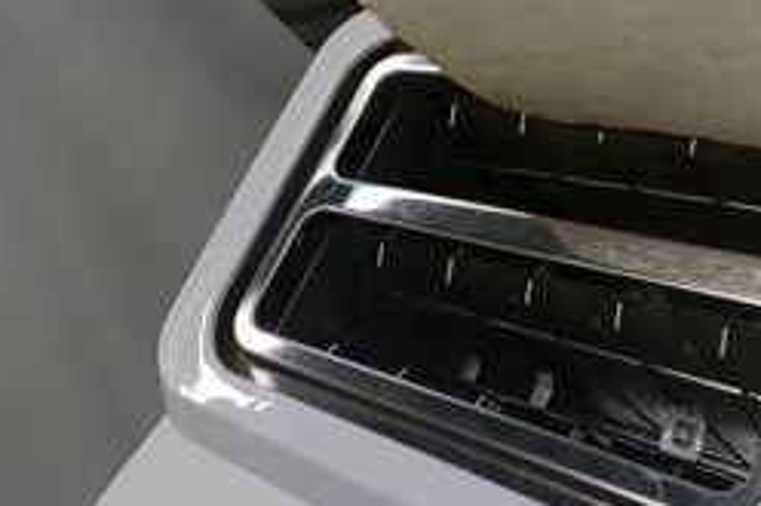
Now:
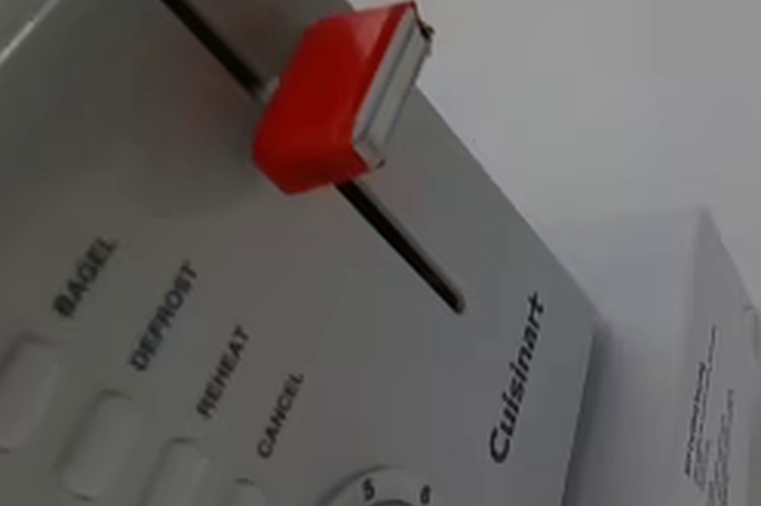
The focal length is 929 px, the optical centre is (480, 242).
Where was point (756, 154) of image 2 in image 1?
out of view
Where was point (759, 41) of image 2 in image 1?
out of view
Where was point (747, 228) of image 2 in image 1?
out of view
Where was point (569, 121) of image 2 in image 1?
out of view
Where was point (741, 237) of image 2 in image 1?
out of view
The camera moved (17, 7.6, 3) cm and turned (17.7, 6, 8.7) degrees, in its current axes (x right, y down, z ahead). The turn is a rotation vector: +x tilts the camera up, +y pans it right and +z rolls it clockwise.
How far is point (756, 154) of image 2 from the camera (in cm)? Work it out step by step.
In image 1: out of view, so can't triangulate
Depth by eye ≈ 35.3 cm
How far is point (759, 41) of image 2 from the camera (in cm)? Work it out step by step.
In image 1: out of view, so can't triangulate
Depth by eye ≈ 39.1 cm
